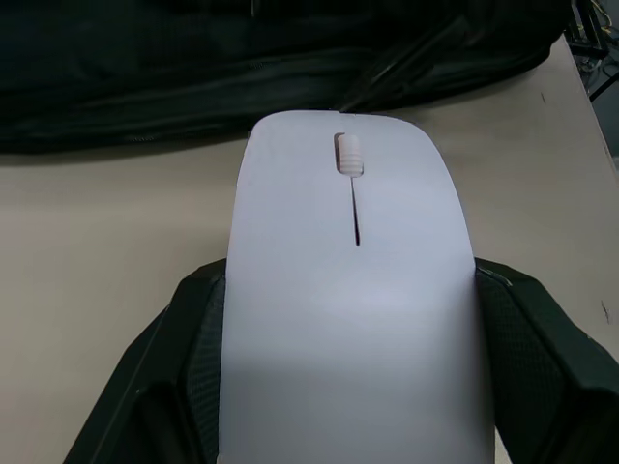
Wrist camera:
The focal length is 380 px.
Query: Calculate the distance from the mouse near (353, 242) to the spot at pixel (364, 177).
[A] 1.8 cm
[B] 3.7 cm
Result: A
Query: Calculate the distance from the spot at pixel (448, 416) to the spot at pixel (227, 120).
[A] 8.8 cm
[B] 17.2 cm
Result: B
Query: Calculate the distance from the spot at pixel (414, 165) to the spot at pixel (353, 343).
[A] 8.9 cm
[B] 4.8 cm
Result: B
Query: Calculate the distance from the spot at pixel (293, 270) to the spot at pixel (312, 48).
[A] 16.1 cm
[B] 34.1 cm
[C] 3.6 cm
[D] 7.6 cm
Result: A
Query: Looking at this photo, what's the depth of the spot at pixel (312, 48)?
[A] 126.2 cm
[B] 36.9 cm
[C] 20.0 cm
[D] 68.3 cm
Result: C
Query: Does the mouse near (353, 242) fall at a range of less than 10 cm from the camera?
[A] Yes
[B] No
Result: A
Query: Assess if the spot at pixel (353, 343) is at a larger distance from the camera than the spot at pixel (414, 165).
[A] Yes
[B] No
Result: B
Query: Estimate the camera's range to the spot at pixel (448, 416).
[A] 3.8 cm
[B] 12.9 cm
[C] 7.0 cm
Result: C
